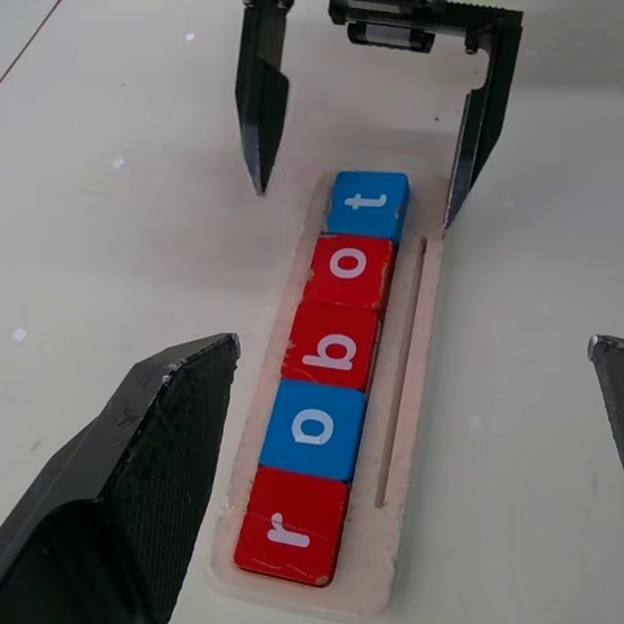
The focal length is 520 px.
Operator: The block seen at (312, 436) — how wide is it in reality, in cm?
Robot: approximately 3.2cm
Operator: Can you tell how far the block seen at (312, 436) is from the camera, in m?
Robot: approximately 0.173m
